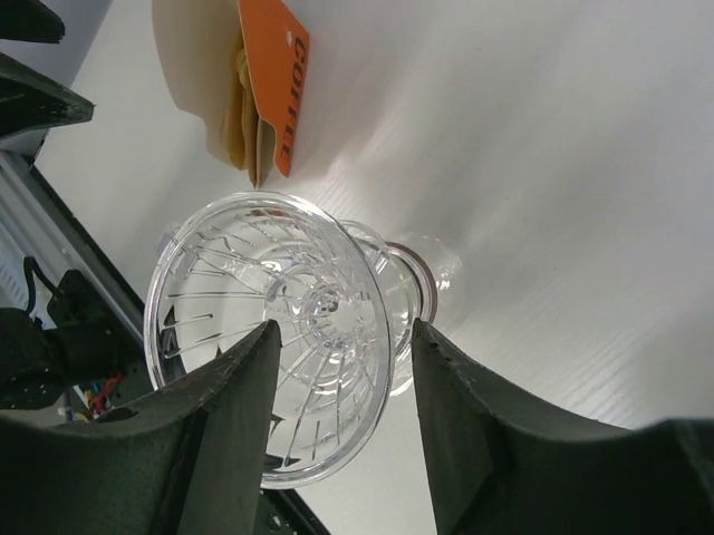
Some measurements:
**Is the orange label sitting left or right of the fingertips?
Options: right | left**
left

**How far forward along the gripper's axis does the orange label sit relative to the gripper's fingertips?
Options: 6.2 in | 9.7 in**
9.7 in

